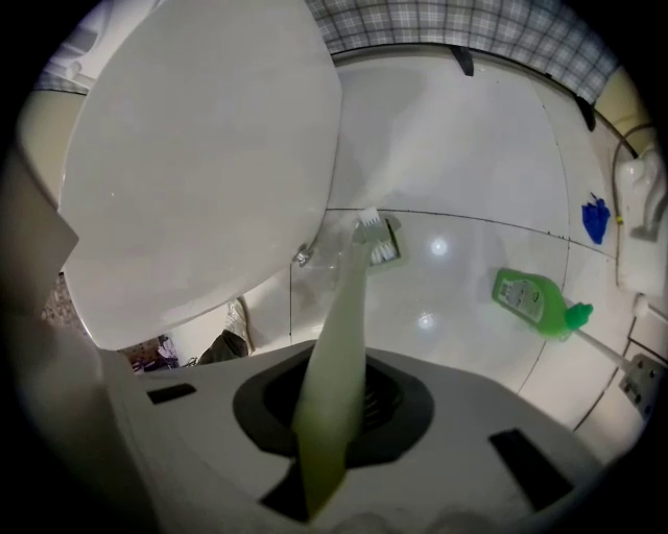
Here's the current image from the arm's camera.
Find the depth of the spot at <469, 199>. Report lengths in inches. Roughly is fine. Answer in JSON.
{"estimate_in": 11}

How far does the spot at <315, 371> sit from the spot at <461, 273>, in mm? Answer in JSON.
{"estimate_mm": 370}

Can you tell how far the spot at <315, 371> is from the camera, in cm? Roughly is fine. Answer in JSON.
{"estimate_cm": 8}

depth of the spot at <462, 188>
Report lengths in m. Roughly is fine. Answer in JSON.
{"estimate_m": 0.28}

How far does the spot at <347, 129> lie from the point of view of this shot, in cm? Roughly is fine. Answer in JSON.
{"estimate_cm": 34}

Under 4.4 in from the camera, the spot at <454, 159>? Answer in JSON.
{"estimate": false}

